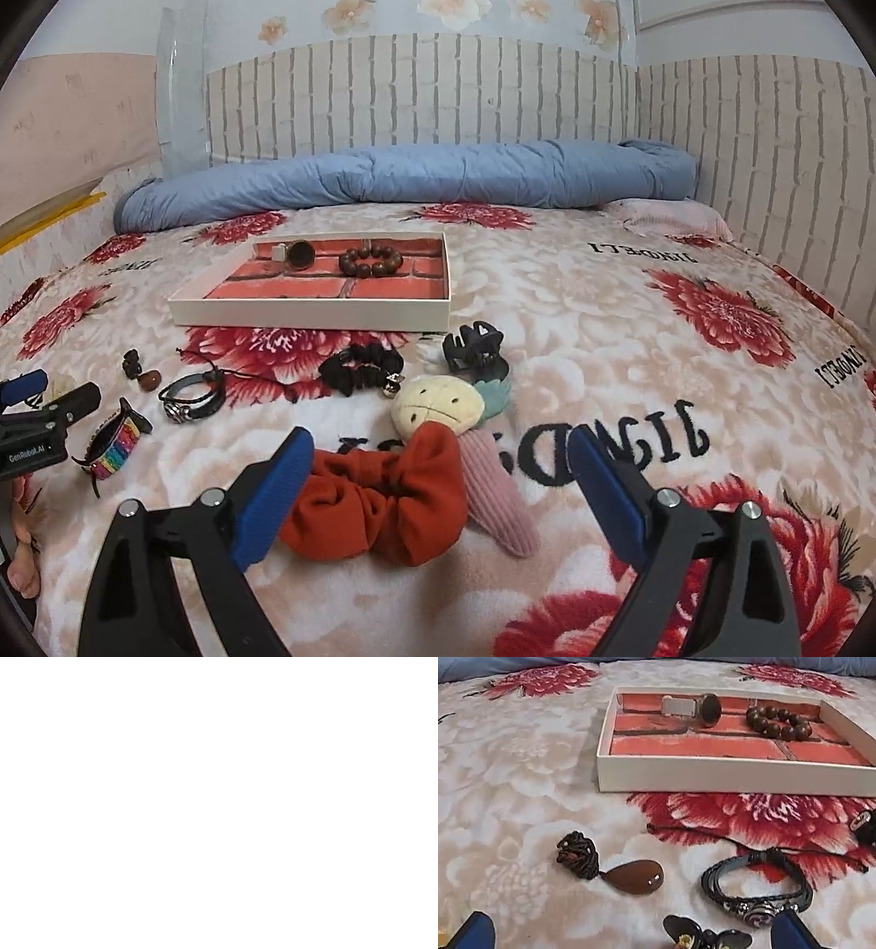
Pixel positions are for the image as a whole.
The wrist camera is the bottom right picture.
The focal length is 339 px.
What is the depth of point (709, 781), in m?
0.28
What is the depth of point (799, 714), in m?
0.47
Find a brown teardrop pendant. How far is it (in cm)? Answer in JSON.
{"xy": [633, 879], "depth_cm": 21.3}
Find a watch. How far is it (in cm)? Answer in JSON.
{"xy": [701, 708], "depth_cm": 39.2}
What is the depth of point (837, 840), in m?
0.24
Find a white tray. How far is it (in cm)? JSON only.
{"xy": [752, 783], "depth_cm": 28.3}
